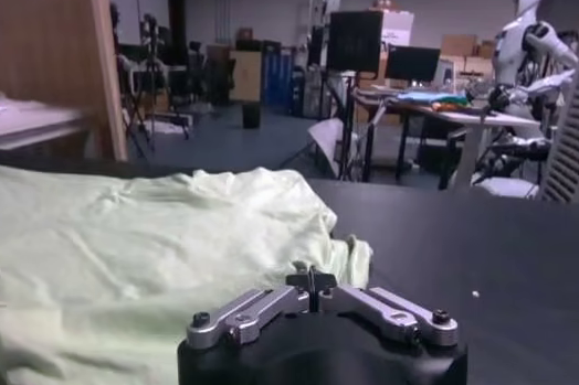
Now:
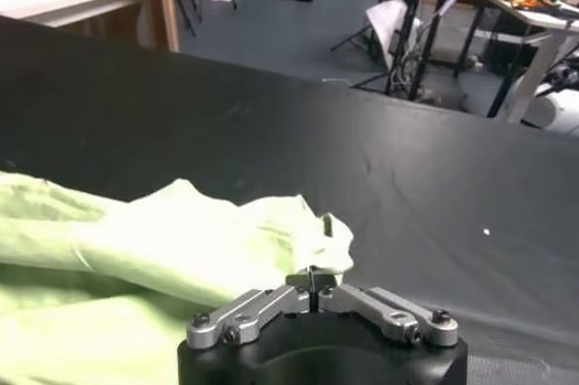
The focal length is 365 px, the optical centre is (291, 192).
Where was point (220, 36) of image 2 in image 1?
[173, 163]
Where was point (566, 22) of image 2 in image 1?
[480, 117]
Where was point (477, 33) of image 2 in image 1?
[408, 140]
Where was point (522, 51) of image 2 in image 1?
[449, 152]
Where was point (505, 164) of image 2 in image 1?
[467, 227]
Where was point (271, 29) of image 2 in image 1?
[222, 152]
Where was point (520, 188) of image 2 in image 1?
[490, 247]
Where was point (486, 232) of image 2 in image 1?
[470, 294]
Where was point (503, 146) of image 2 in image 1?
[460, 212]
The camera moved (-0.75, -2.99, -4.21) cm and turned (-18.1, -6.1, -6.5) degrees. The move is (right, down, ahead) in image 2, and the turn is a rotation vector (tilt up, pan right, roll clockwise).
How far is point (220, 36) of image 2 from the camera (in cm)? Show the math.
Match in image 1: (173, 163)
Lens distortion: small
Without the rotation = (173, 163) rotated by (18.1, 6.1, 6.5) degrees = (218, 30)
Disparity in y = 30 - 36 = -6 px, too small to triangulate
Depth: about 326.0 cm
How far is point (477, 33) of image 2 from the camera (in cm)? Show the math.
Match in image 1: (408, 140)
Lens distortion: small
Without the rotation = (408, 140) rotated by (18.1, 6.1, 6.5) degrees = (480, 26)
Disparity in y = 26 - 33 = -7 px, too small to triangulate
Depth: about 358.5 cm
